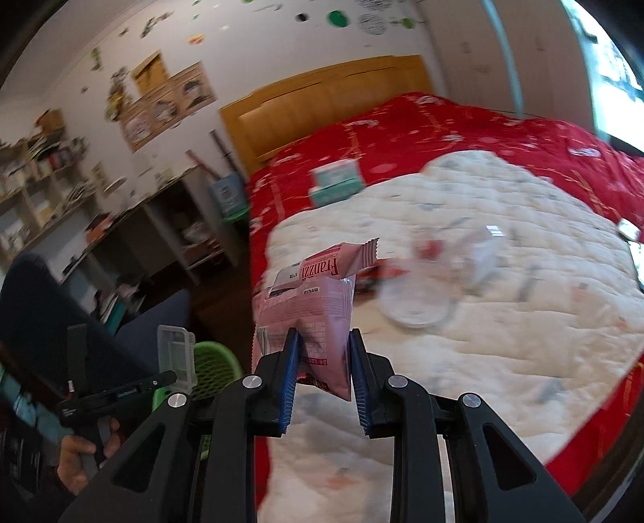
Prompt: the depth at pixel <501, 346>? Use cm. Digits only.
Response: 21.6

Prompt: what is distance of pixel <431, 345> to the camera
Use cm. Digits only.
Response: 25.5

Prompt: Compute the norm of the vector from pixel <230, 226> to pixel <404, 213>. Use cm. Digits only.
Response: 158.6

Prompt: Please tell me the depth of pixel <310, 144> as seen from the camera. Use cm. Digits only.
Response: 143.0

Prompt: Find the distance between pixel <404, 213> and the camera. Use cm. Digits only.
Response: 51.2

